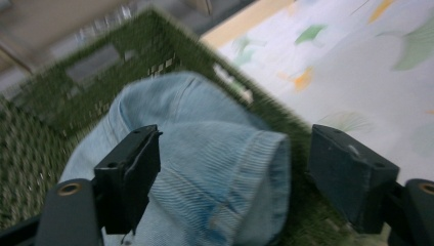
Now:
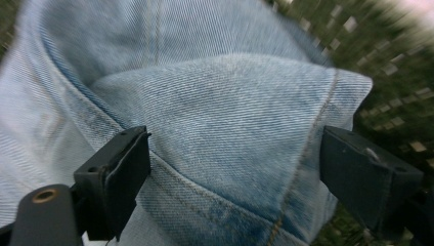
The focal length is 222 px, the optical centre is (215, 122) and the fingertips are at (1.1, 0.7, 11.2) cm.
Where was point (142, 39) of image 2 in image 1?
[168, 115]
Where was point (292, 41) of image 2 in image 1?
[247, 119]
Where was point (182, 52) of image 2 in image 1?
[187, 121]
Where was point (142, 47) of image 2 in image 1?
[167, 119]
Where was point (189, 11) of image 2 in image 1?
[194, 103]
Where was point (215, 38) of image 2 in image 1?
[204, 115]
